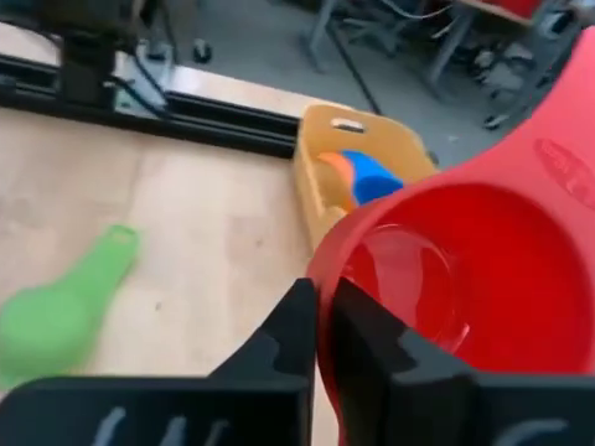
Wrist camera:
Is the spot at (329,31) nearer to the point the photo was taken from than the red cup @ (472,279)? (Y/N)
N
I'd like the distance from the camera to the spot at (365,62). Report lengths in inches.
It's about 138.0 in away.
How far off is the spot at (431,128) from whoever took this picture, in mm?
It's roughly 2953 mm from the lens.
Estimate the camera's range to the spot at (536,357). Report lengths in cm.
Close to 13.0 cm.
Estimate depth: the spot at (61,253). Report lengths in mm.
300 mm, roughly.
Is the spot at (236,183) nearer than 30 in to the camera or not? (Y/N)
Y
